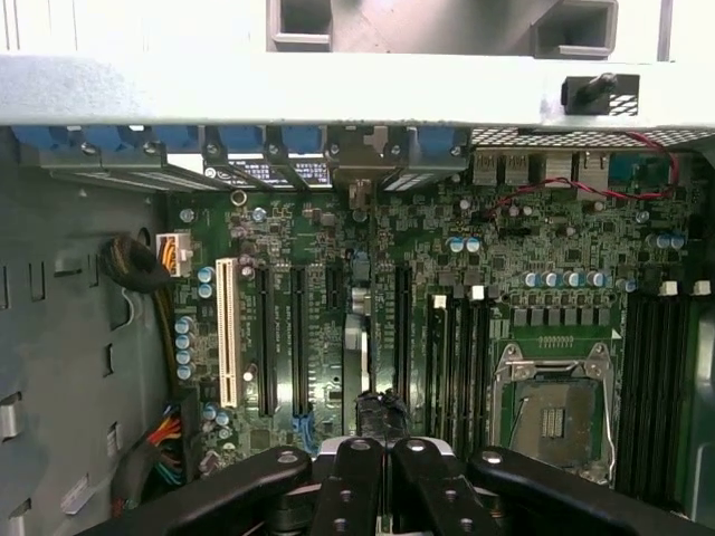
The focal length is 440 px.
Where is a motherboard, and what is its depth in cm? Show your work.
Position in the image: (463, 296)
Endpoints: (175, 318), (687, 318)
Size in the image = 687 - 175 = 512 px
Real size ≈ 31.0 cm
Distance = focal length * real size / size in the image = 440 * 31.0 / 512 = 26.6 cm
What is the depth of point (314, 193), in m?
0.26
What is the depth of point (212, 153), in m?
0.15
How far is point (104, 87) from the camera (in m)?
0.10
